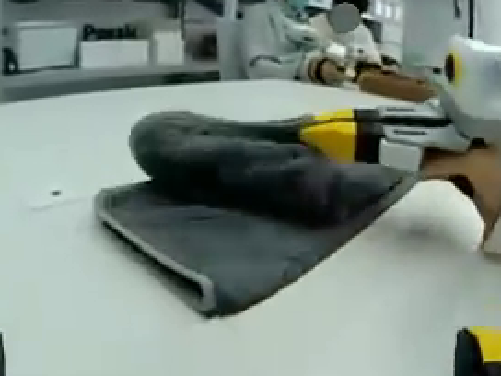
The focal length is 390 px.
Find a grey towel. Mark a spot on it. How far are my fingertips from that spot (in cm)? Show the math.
Where the fingertips would meet: pixel (218, 313), depth ≈ 12.4 cm
Grey towel: pixel (242, 209), depth ≈ 30.6 cm
Ahead = object depth - fingertip depth = 30.6 - 12.4 = 18.2 cm
Right of the fingertips ≈ 1.5 cm
Down from the fingertips ≈ -1.4 cm
Total distance = √(ahead² + right² + down²) = √(18.2² + 1.5² + (-1.4)²) = 18.3 cm
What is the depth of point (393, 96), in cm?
113.4
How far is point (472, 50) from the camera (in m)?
0.238
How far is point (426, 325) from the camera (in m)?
0.189
